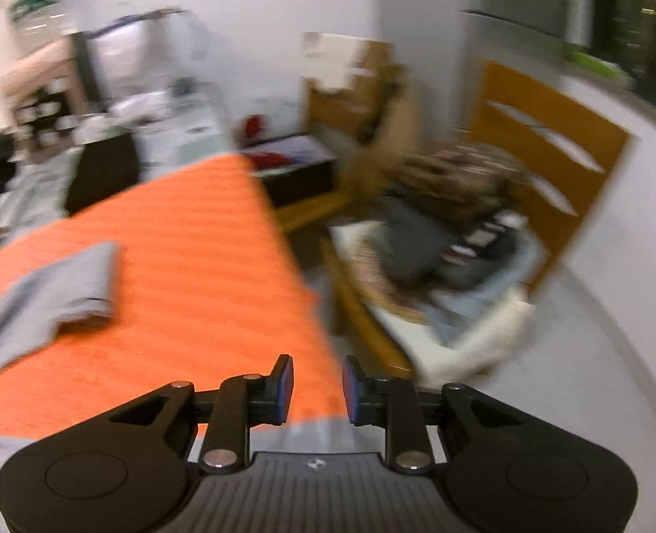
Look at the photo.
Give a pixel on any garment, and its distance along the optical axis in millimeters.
57,292, 272 millimetres

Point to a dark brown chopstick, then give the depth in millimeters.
not in view

